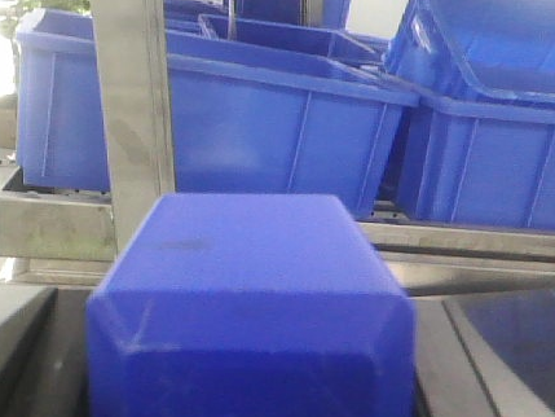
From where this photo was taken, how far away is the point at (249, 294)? 8.0 cm.
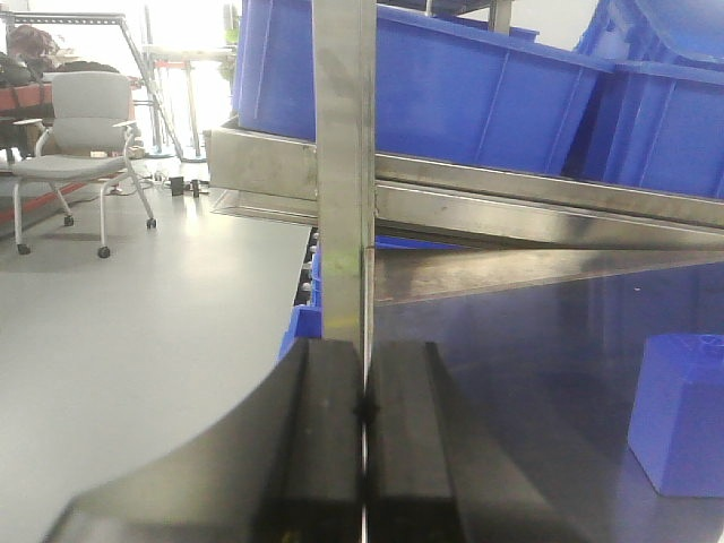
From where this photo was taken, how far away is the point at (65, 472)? 129.7 cm.
